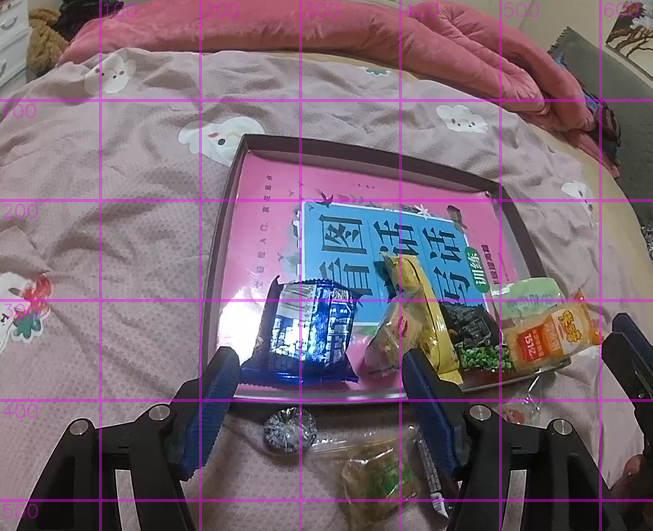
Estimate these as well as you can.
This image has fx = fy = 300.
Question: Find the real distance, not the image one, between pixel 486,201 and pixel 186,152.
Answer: 13.1 inches

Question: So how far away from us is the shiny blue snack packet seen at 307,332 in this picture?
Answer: 6.9 inches

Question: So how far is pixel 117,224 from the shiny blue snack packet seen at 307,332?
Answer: 7.0 inches

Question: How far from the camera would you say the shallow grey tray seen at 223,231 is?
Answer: 8.1 inches

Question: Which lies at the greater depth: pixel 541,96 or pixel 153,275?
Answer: pixel 541,96

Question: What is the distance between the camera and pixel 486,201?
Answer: 12.5 inches

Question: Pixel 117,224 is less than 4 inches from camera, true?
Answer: no

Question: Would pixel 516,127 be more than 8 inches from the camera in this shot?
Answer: yes

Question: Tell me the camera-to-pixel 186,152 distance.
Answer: 9.9 inches

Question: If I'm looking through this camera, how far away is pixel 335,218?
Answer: 10.2 inches

